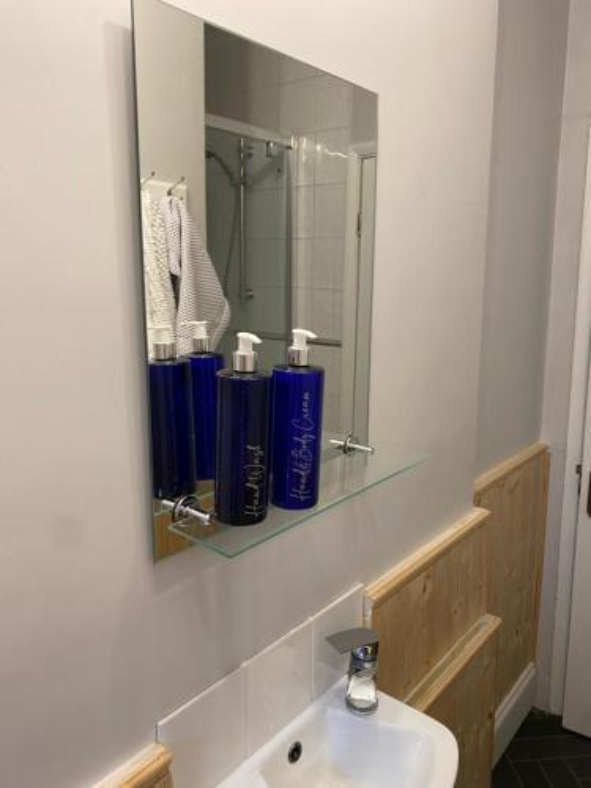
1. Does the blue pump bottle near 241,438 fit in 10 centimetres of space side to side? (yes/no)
Yes.
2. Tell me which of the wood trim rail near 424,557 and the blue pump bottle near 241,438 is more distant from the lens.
wood trim rail
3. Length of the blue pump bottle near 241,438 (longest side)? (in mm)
232
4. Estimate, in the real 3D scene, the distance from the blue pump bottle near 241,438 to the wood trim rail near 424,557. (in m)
0.689
